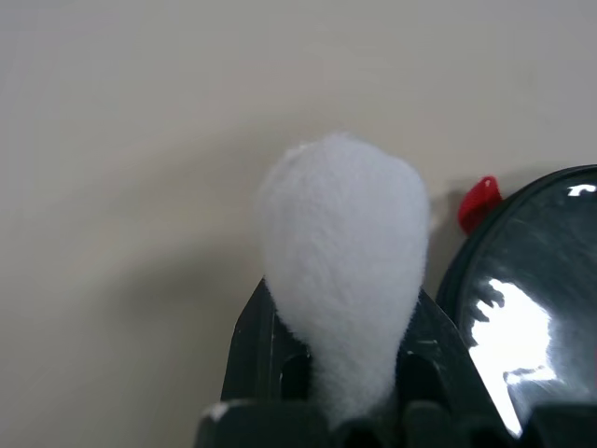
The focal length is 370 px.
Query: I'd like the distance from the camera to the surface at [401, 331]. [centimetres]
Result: It's 6.3 centimeters away.
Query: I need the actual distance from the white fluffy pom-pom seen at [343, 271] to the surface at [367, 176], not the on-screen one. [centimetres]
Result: Straight line: 1.7 centimeters.
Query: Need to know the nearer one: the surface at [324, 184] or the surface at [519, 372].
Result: The closer one is the surface at [324, 184].
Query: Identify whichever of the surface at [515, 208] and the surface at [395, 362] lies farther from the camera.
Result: The surface at [515, 208].
